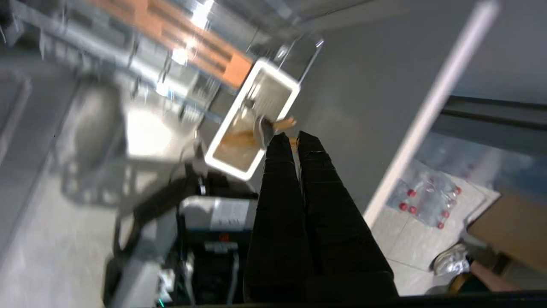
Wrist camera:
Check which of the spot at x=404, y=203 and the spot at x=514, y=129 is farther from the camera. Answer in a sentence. The spot at x=404, y=203 is more distant.
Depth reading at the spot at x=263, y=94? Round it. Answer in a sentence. The camera is 42 cm from the spot at x=263, y=94.
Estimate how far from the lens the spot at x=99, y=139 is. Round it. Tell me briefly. 84 cm or so.
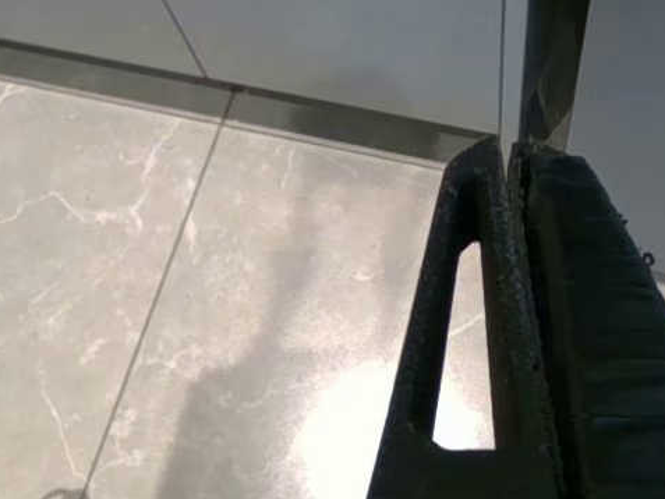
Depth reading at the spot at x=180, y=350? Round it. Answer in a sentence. The camera is 93 cm from the spot at x=180, y=350.
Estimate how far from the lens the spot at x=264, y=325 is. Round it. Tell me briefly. 92 cm or so.
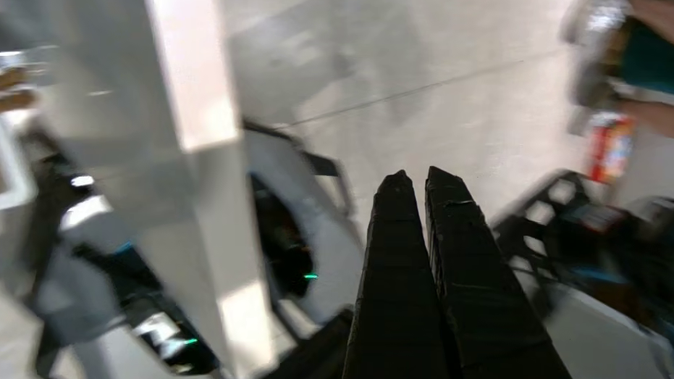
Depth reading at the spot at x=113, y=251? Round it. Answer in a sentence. The camera is 70 cm from the spot at x=113, y=251.
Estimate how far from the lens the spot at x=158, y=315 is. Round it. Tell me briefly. 83 cm or so.
